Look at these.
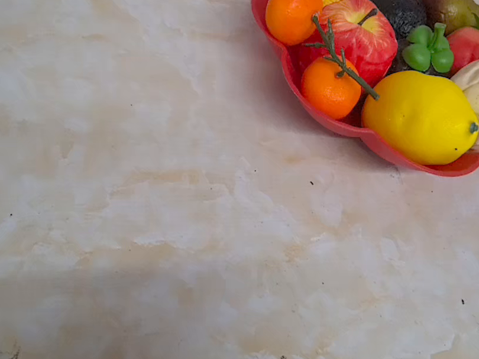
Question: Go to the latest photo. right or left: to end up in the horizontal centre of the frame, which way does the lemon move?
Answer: left

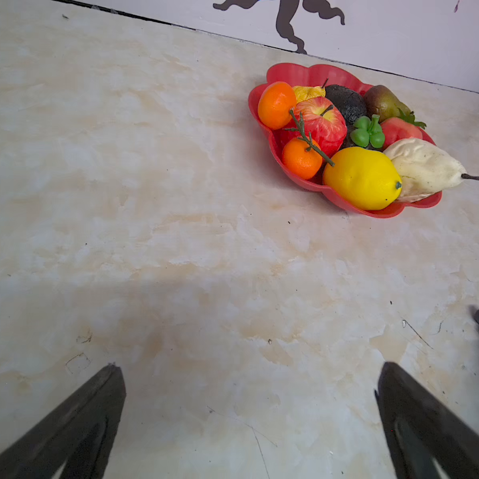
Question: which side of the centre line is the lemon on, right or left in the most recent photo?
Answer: right

